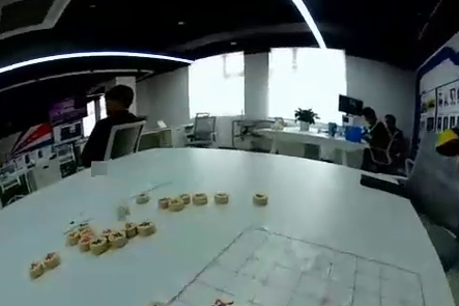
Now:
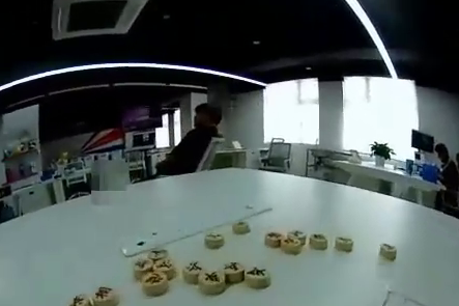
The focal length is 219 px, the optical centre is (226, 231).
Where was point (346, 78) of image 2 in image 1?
[273, 49]
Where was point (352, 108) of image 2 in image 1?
[278, 78]
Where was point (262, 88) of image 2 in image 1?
[187, 65]
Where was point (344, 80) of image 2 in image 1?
[271, 51]
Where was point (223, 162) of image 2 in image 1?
[150, 142]
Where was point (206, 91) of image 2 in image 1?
[132, 74]
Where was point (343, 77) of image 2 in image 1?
[270, 48]
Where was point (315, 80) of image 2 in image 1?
[241, 53]
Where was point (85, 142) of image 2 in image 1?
[14, 143]
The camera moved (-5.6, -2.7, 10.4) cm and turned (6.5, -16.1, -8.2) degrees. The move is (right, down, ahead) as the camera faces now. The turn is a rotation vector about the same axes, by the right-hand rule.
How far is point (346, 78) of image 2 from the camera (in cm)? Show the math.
Match in image 1: (273, 49)
Lens distortion: too large to triangulate
Depth by eye: about 332.5 cm
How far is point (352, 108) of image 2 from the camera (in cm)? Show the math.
Match in image 1: (278, 78)
Lens distortion: too large to triangulate
Depth by eye: about 349.0 cm
